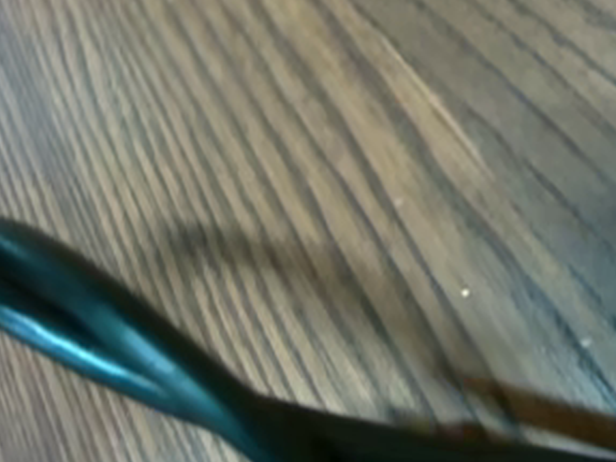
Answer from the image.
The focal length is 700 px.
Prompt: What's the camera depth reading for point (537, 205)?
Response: 10.1 centimeters

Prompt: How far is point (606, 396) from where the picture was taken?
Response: 9.2 centimeters

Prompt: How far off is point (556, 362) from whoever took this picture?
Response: 9.7 centimeters

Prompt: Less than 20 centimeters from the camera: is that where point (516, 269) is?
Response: Yes

